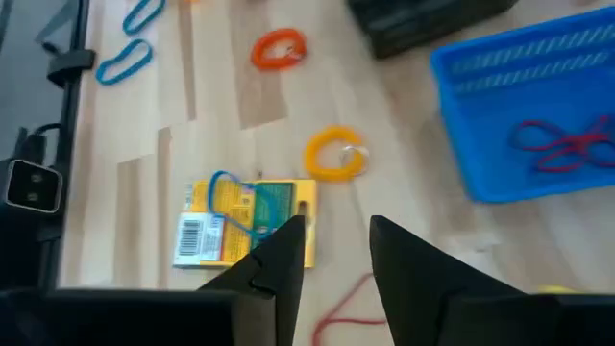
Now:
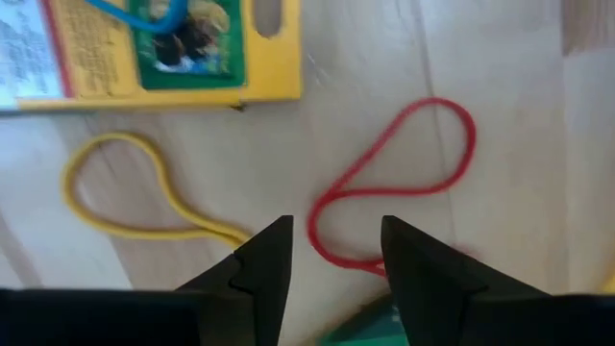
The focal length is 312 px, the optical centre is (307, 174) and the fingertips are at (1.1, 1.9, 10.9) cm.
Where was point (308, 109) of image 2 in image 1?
[317, 273]
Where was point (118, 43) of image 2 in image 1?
[244, 241]
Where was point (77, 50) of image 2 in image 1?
[229, 243]
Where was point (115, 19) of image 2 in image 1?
[246, 233]
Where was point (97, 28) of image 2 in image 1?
[239, 236]
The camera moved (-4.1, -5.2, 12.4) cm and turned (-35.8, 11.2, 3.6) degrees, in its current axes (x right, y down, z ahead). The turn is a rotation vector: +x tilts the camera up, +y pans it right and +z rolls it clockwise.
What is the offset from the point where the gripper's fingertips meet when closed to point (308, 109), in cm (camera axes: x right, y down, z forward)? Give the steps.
Same point in image 1: (317, 273)
Lens distortion: small
Corrected for the turn = (317, 273) rotated by (35.8, -11.2, -3.6) degrees = (253, 72)
Parallax in x = 253 - 308 = -55 px
Pixels from centre = 253 - 307 = -54 px
Depth = (focal length * move right - pixels from centre * move ahead) / parallax = (312 * (-4.1) - (-54) * 12.4) / (-55) = (-1279.2 - (-669.6)) / (-55) = -609.6 / (-55) = 11.1 cm
Right of the camera = (x - centre x) * depth / focal length = (308 - 307) * 11.1 / 312 = 0.0 cm
Down from the camera = (y - centre y) * depth / focal length = (109 - 174) * 11.1 / 312 = -2.3 cm
Offset = (right, down, depth) - fingertips = (0.0, -2.3, 11.1) - (1.1, 1.9, 10.9) = (-1.1, -4.2, 0.2) cm
Is that point where the fingertips would close? no
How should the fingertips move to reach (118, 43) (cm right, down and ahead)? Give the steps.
Same point in image 1: (244, 241)
Lens distortion: small
Corrected for the turn = (244, 241) rotated by (35.8, -11.2, -3.6) degrees = (167, 41)
Parallax in x = 167 - 118 = 49 px
Pixels from centre = 167 - 307 = -140 px
Depth = (focal length * move right - pixels from centre * move ahead) / parallax = (312 * (-4.1) - (-140) * 12.4) / 49 = (-1279.2 - (-1736)) / 49 = 456.8 / 49 = 9.3 cm
Right of the camera = (x - centre x) * depth / focal length = (118 - 307) * 9.3 / 312 = -5.6 cm
Down from the camera = (y - centre y) * depth / focal length = (43 - 174) * 9.3 / 312 = -3.9 cm
Offset = (right, down, depth) - fingertips = (-5.6, -3.9, 9.3) - (1.1, 1.9, 10.9) = (-6.7, -5.8, -1.6) cm
Is that point where the fingertips would close? no
